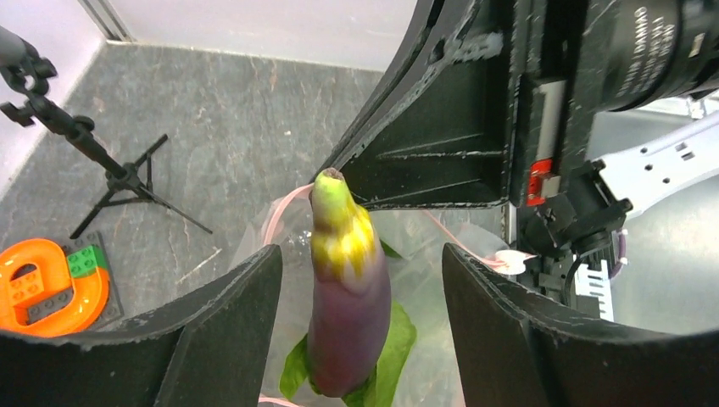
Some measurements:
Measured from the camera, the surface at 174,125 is 571 millimeters away.
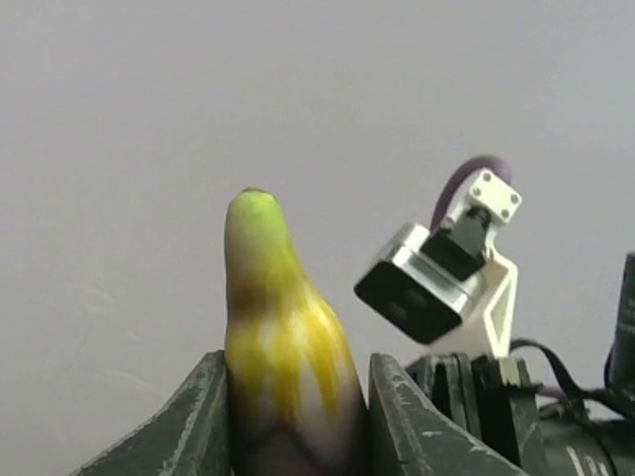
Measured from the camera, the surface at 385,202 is 658 millimeters away.
